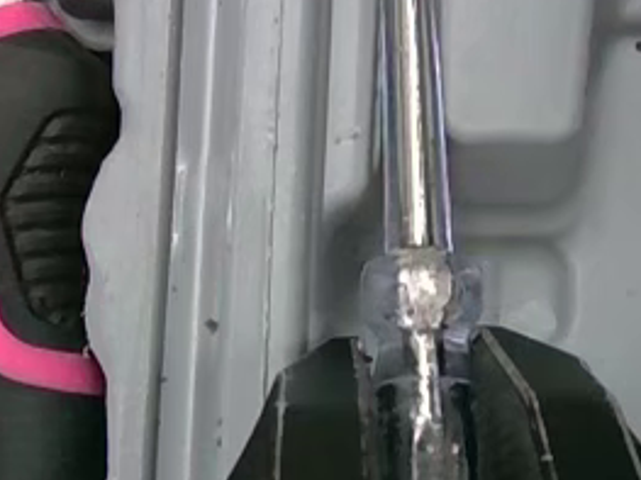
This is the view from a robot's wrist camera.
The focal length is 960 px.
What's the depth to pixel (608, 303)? Roughly 11 centimetres from the viewpoint.
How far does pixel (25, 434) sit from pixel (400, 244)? Straight line: 4 centimetres.
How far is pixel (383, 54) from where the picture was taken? The depth is 11 centimetres.
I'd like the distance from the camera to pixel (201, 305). 10 centimetres.
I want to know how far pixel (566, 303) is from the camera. 11 centimetres, roughly.
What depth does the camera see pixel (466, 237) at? Pixel (466, 237) sits about 11 centimetres away.
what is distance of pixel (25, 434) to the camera About 10 centimetres from the camera.
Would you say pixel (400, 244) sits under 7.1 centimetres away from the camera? no
